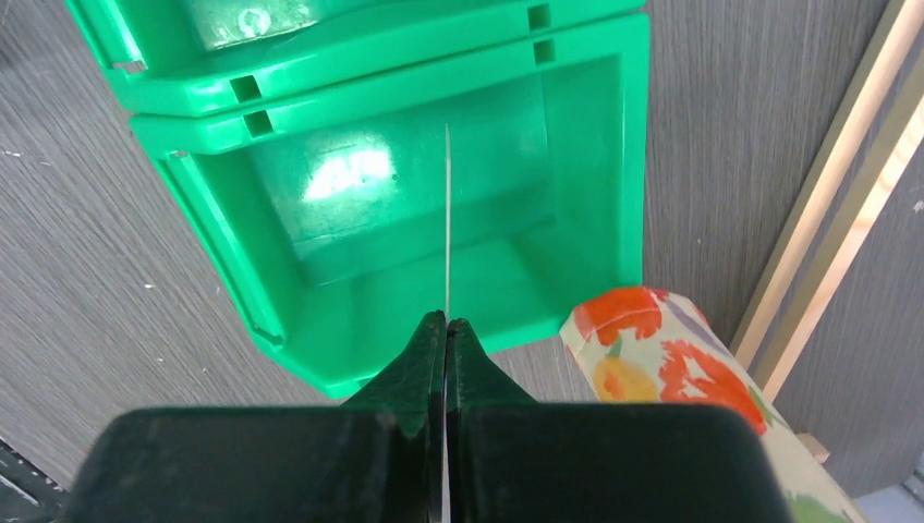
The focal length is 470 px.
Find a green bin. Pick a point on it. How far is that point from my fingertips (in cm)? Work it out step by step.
Where the fingertips would meet: at (446, 324), depth ≈ 14.9 cm
Green bin: at (306, 177), depth ≈ 22.7 cm
Forward = object depth - fingertip depth = 22.7 - 14.9 = 7.8 cm
Right of the fingertips ≈ -6.9 cm
Down from the fingertips ≈ -6.2 cm
Distance = sqrt(forward^2 + right^2 + down^2) = sqrt(7.8^2 + (-6.9)^2 + (-6.2)^2) = 12.1 cm
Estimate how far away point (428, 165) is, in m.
0.24
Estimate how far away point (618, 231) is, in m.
0.19
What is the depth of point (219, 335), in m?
0.27
